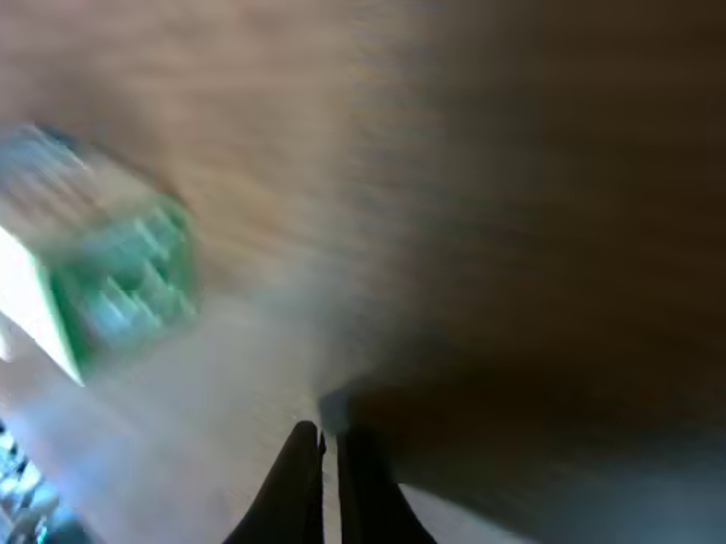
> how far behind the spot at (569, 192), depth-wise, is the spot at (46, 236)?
about 28 mm
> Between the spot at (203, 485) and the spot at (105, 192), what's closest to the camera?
the spot at (105, 192)
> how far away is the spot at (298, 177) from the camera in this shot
about 74 mm
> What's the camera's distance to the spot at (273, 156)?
about 76 mm
